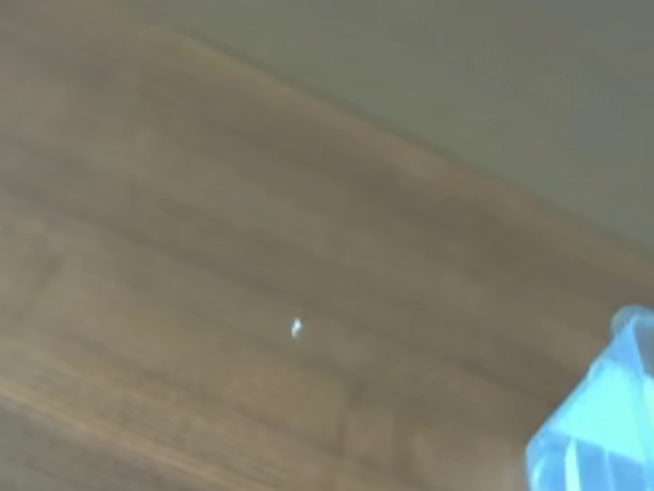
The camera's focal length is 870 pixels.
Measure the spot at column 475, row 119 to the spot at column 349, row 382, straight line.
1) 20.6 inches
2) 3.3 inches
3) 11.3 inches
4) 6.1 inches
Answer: 3
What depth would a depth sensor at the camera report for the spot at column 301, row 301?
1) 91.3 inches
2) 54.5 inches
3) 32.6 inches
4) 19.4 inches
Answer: 4
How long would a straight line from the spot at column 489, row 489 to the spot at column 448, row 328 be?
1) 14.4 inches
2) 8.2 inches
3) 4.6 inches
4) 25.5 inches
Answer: 3
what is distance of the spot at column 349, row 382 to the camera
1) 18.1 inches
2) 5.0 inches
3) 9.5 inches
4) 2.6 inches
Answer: 1
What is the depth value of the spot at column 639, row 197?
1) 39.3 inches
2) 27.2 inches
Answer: 2
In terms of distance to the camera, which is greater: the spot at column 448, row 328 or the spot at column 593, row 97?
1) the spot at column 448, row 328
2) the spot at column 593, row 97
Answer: 2
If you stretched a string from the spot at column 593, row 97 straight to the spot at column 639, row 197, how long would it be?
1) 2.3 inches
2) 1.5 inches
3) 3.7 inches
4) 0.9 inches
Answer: 3
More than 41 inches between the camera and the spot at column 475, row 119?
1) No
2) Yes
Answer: 1
